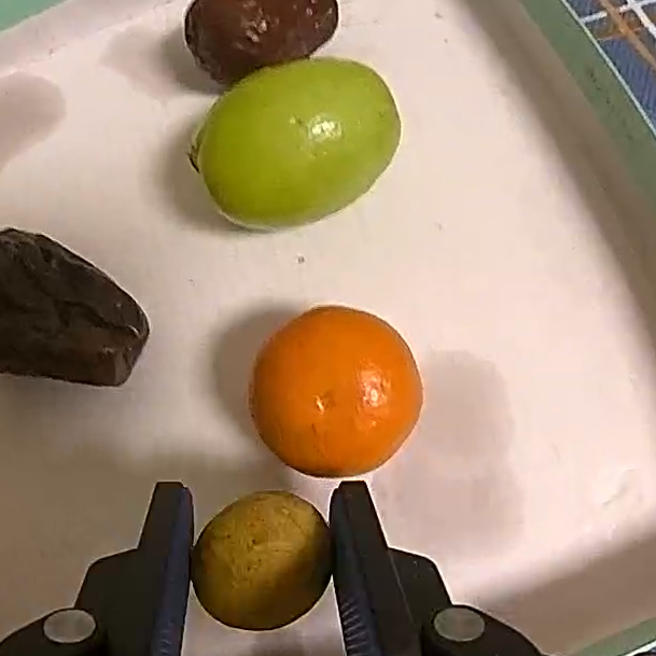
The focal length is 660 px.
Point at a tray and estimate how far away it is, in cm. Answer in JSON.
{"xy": [600, 474], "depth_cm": 13.5}
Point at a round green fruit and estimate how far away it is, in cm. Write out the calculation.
Pixel: (307, 134)
Edge pixels: (206, 189), (389, 91)
Span in pixels = sqrt((389 - 206)^2 + (189 - 91)^2) = 208 px
True span: about 4.8 cm
Distance from the camera = focal length * true span / span in pixels = 660 * 4.8 / 208 = 15.2 cm
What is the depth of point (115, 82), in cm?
20.2
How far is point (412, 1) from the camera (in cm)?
18.8
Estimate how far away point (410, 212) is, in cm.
16.5
